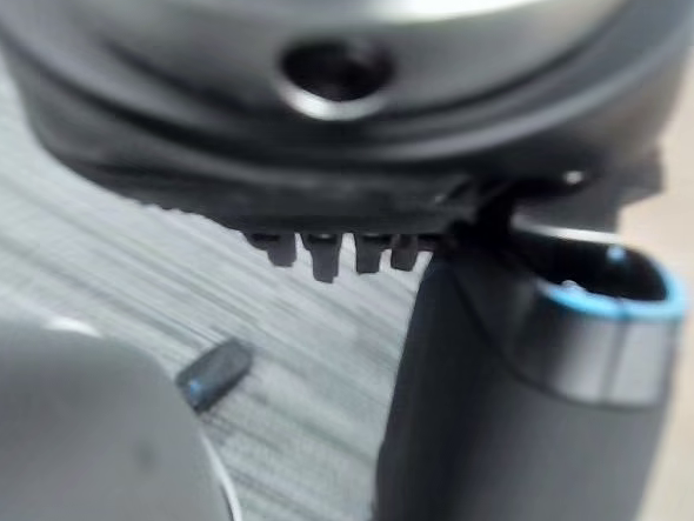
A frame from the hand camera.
Relative to the camera, is the point at (271, 425) nearer than the point at (153, 198)?
No.
Need depth of the point at (288, 452) from the camera. [cm] Digits only.
53.1
Check which of the point at (328, 179) and the point at (311, 320) is farther from the camera.
point at (311, 320)
